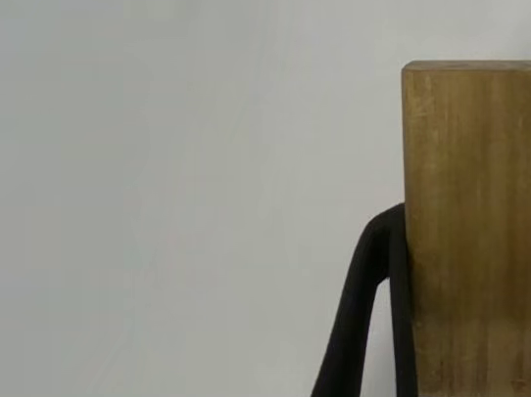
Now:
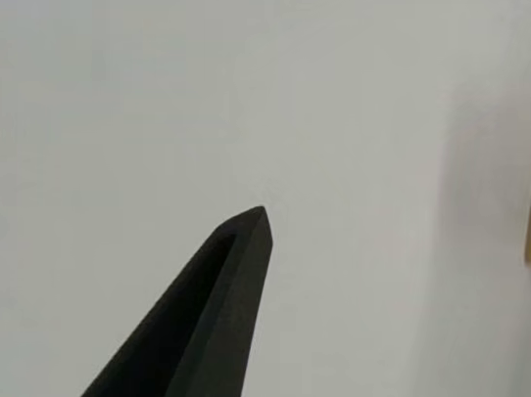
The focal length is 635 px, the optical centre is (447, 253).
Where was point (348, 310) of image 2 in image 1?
out of view
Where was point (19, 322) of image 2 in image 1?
out of view
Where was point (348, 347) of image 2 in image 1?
out of view
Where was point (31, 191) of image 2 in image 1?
out of view
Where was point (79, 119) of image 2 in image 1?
out of view
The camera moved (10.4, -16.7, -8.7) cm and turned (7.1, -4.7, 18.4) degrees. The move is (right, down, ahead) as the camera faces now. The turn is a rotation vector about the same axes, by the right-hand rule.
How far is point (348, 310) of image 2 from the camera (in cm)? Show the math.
Same point in image 1: out of view, so can't triangulate
Depth: about 26.3 cm
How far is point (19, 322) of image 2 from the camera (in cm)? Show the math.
Same point in image 1: out of view, so can't triangulate
Depth: about 28.9 cm
